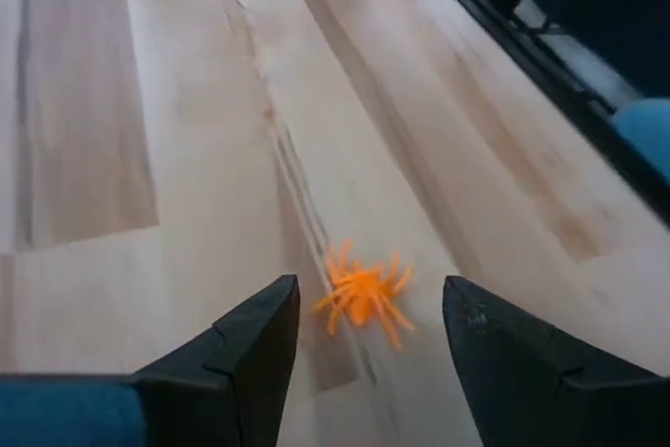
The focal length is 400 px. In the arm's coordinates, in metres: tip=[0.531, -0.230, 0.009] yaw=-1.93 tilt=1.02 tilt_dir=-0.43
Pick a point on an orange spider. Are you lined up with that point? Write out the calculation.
Orange spider: pixel (365, 292)
Spot straight below the gripper: (367, 318)
Gap right in the picture ~ 0.000 m
Gap up in the picture ~ 0.009 m
Picture right, in the arm's axes = (cos(yaw), sin(yaw)) = (cos(-1.93), sin(-1.93)) = (-0.352, -0.936)
Picture up, in the arm's axes = (-sin(yaw), cos(yaw)) = (0.936, -0.352)
Move = gap right * picture right + gap up * picture up = 0.000 * (-0.352, -0.936) + 0.009 * (0.936, -0.352) = (0.008, -0.003) m
Target = tip + move = (0.531, -0.230) + (0.008, -0.003) = (0.539, -0.233) m
Length of the move = sqrt(0.008**2 + (-0.003)**2) = 0.009 m
Lined up (within 0.02 m)? 0.009 < 0.02, so yes
